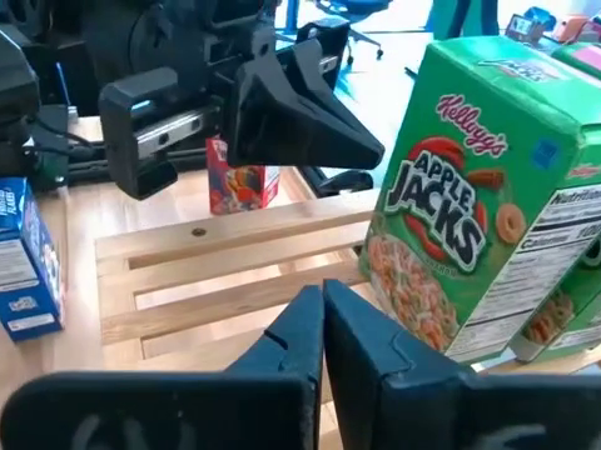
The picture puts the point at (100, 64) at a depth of 25.0cm.
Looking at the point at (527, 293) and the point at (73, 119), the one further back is the point at (73, 119).
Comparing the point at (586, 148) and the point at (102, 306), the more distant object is the point at (102, 306).
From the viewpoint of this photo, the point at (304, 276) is 22.2cm away.
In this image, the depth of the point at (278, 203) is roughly 52.9cm.
